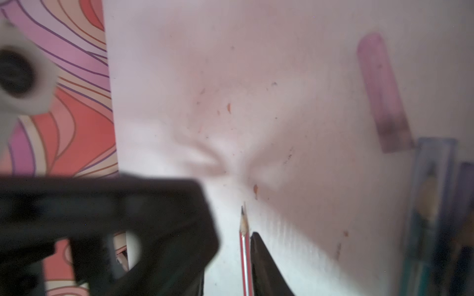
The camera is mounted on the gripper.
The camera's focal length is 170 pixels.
### Say which is nearer to the lens: the red pencil or the pink cover at pixel (387, 110).
A: the pink cover
B: the red pencil
A

